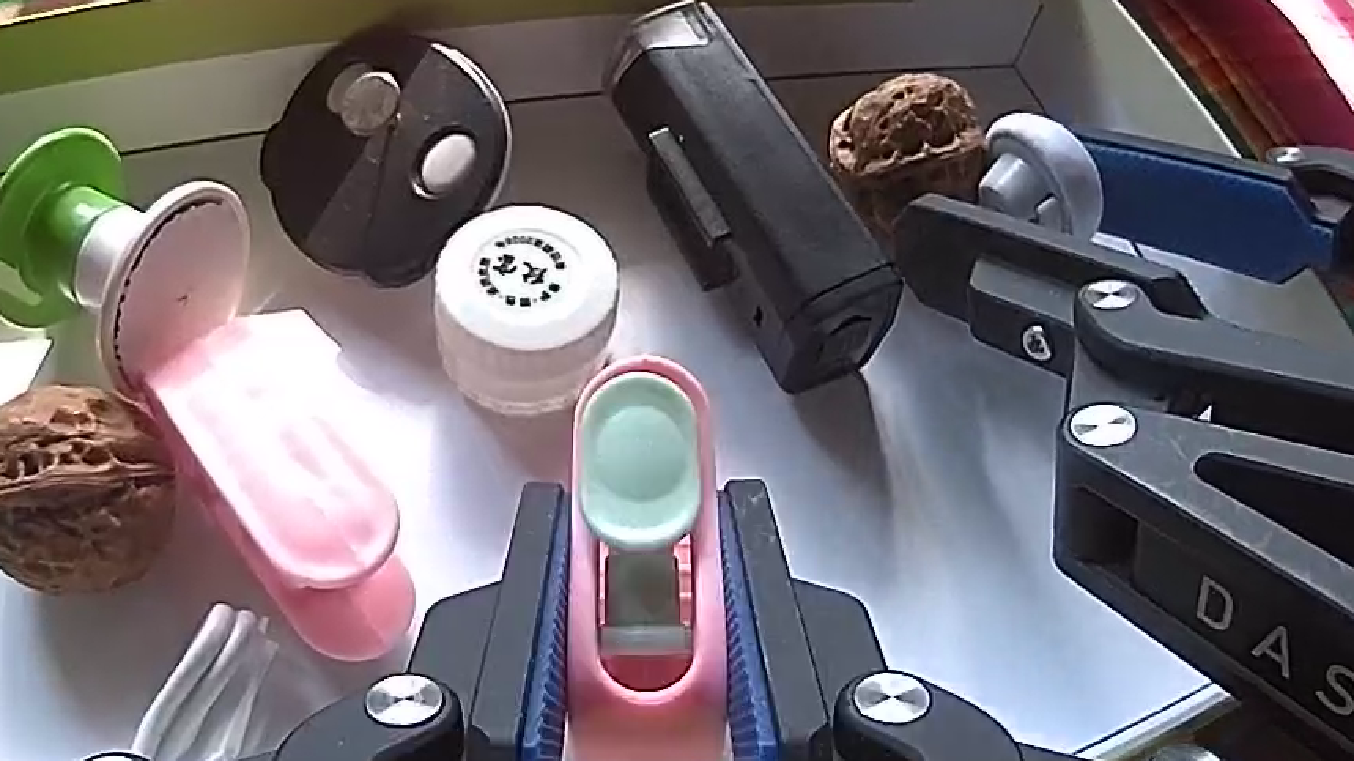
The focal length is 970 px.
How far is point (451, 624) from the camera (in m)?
0.090
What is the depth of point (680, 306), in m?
0.160
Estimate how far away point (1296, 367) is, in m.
0.086
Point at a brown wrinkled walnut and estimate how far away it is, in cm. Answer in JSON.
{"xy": [68, 470], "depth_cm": 10.4}
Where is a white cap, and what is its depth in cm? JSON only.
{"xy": [523, 284], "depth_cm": 13.6}
